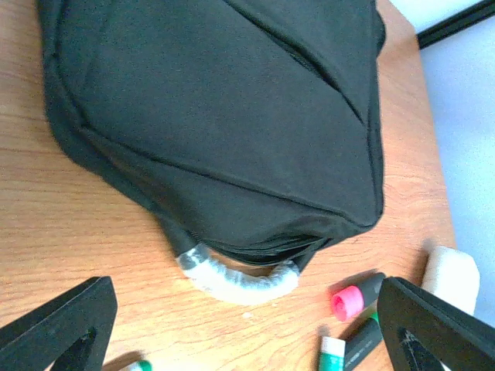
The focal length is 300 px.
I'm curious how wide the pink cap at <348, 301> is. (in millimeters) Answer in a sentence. In reality, the pink cap at <348, 301> is 35 mm wide.
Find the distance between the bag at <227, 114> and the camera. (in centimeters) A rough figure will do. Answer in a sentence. Seen from the camera, the bag at <227, 114> lies at a depth of 16 cm.
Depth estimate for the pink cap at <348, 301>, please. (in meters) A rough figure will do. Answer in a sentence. Looking through the camera, the pink cap at <348, 301> is about 0.29 m away.
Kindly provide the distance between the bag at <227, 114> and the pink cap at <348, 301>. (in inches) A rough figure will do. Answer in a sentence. Measured point to point, the bag at <227, 114> and the pink cap at <348, 301> are 9 in apart.
